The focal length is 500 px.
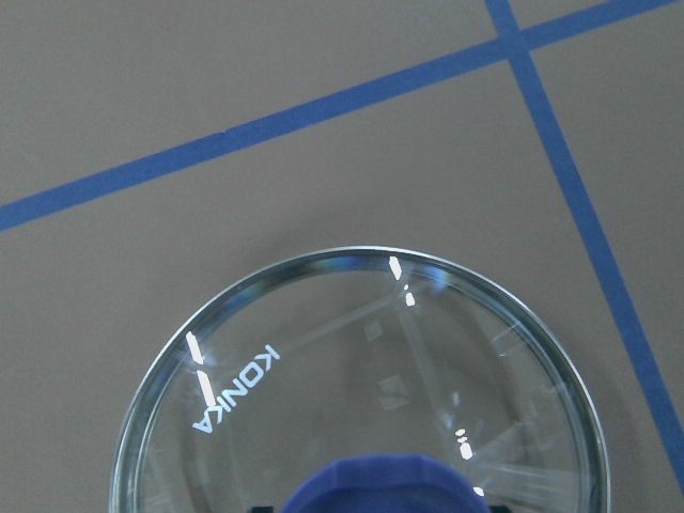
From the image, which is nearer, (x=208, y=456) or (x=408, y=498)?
(x=408, y=498)

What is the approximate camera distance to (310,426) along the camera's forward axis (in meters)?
0.197

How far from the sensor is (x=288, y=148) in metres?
0.212

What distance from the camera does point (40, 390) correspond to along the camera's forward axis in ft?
0.657

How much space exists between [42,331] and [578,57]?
258 mm

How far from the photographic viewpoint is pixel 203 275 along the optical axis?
8.12 inches

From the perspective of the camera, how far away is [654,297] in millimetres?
212

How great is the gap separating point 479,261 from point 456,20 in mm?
107

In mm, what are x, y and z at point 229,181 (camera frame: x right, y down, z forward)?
(-48, -33, 210)

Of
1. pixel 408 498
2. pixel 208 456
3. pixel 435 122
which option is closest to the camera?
pixel 408 498

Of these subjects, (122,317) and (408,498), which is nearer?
(408,498)

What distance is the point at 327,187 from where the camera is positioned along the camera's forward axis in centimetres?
21.1

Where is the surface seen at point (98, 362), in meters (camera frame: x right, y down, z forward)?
(-0.099, 0.042, 0.202)

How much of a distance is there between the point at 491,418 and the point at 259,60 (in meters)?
0.178

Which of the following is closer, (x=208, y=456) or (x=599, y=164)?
(x=208, y=456)

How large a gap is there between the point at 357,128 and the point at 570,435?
151 millimetres

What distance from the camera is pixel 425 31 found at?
0.717 feet

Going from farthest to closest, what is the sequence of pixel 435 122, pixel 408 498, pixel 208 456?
pixel 435 122 → pixel 208 456 → pixel 408 498

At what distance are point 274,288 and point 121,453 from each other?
82 millimetres

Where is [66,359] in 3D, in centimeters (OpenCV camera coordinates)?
(-11.2, 4.1, 20.2)

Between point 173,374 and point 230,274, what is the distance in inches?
1.78

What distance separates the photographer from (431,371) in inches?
7.87

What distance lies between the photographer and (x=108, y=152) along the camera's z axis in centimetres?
20.9
